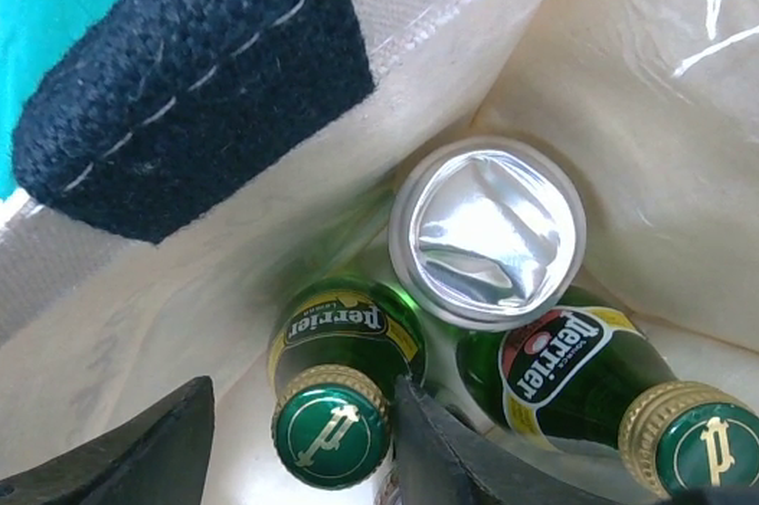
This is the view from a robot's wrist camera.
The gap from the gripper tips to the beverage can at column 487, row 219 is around 0.070 metres.
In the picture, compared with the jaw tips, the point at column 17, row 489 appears lower.
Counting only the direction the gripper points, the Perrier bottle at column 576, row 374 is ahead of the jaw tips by 0.016 metres.
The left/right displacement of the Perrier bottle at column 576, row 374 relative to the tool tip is 0.082 metres right.
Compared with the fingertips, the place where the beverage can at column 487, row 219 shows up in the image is higher.
